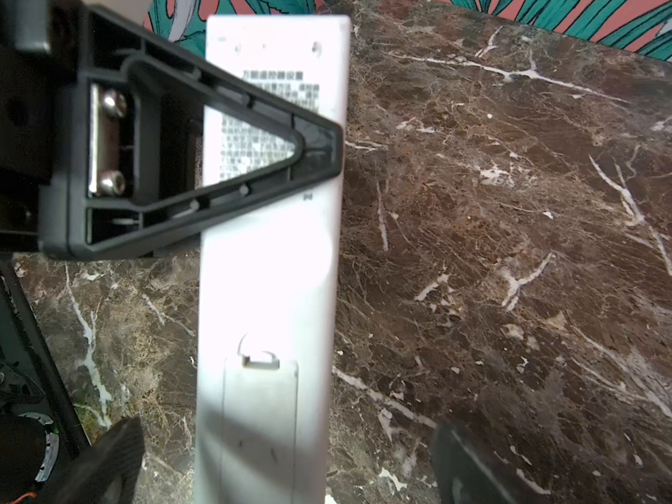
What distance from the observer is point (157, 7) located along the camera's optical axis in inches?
16.30

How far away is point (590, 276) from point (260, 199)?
0.330m

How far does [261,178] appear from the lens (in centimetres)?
9.8

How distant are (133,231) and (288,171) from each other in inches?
1.95

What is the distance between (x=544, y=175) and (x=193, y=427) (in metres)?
0.417

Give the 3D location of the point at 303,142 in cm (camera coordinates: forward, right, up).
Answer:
(9.9, -1.1, 3.2)

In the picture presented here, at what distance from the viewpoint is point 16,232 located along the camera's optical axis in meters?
0.075

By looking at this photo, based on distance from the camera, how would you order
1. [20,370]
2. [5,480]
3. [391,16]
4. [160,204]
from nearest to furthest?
[160,204] < [5,480] < [20,370] < [391,16]

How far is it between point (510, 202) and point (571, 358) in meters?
0.145

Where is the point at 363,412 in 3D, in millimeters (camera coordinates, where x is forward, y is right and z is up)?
(271, 20, -124)

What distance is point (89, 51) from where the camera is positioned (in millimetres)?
77

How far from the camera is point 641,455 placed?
25.7cm

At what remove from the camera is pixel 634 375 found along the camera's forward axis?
0.281 meters

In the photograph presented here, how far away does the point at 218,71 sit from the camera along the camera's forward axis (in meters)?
0.091

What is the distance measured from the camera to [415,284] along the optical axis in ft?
1.053

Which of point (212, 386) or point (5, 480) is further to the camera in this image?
point (5, 480)

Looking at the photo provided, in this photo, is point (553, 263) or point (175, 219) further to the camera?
point (553, 263)

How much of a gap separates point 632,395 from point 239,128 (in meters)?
0.332

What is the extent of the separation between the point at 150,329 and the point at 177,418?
0.092m

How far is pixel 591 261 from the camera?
0.325 m

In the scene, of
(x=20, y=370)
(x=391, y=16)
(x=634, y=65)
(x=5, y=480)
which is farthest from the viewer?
(x=391, y=16)

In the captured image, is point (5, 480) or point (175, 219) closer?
point (175, 219)

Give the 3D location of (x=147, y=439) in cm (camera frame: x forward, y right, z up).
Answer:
(26.2, -16.9, -15.8)
